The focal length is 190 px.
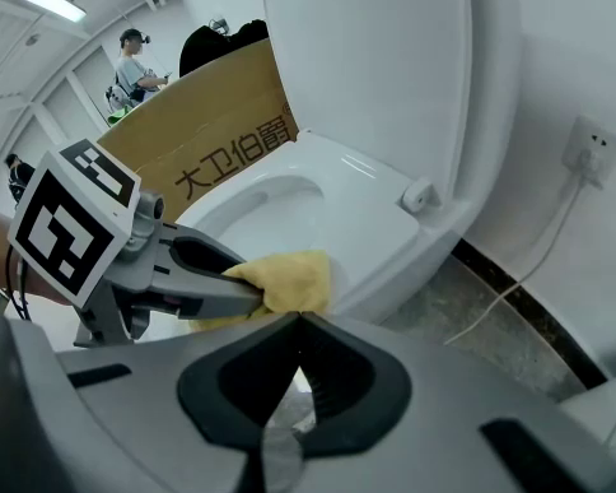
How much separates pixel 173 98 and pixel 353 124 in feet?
1.31

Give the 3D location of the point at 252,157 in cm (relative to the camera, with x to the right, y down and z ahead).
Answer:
(-15.4, -24.6, 48.5)

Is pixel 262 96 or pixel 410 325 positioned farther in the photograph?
pixel 410 325

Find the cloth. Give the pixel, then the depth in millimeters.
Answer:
(283,279), 165 millimeters

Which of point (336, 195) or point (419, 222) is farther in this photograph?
point (336, 195)

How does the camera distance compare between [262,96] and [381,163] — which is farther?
[262,96]

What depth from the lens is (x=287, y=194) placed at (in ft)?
1.42

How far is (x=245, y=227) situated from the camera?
443mm

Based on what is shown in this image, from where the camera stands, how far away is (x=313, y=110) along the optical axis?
0.984 feet

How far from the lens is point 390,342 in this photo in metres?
0.07

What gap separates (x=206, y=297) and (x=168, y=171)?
0.45 metres

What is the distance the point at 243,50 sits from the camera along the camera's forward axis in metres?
0.29

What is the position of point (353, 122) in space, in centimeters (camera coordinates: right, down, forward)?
(6.5, -17.0, 23.2)

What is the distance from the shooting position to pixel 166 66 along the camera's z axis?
1.71 m

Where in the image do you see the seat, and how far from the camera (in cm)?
(372, 185), 22.8 cm

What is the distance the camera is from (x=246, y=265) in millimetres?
170

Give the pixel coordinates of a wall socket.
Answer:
(589, 147)

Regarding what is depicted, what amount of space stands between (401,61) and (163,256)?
0.26m

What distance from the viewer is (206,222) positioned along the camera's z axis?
14.68 inches

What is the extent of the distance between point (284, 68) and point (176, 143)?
0.31 m
